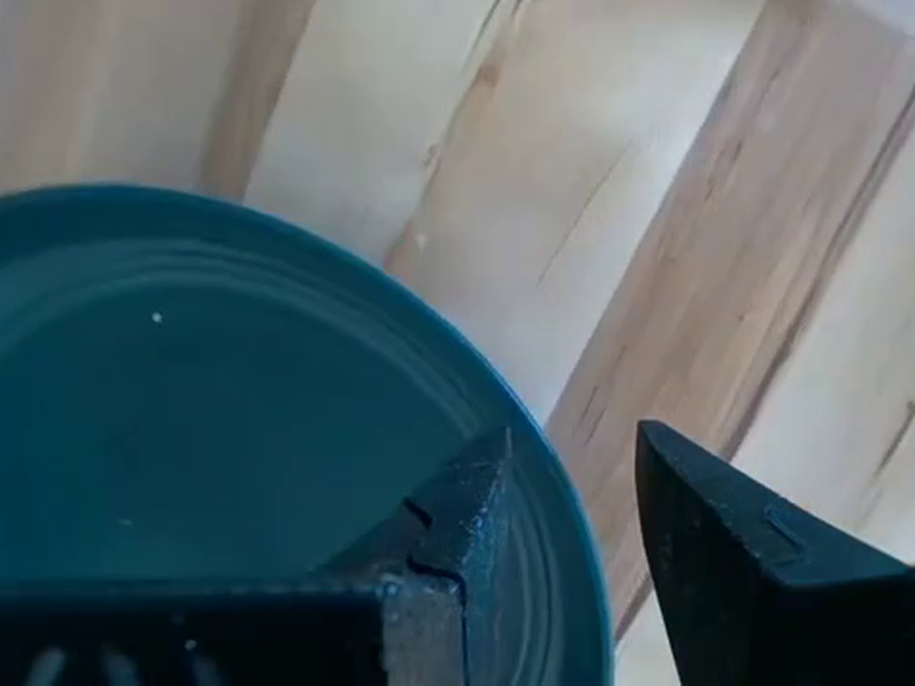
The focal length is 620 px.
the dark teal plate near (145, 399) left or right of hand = left
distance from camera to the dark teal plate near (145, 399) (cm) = 16
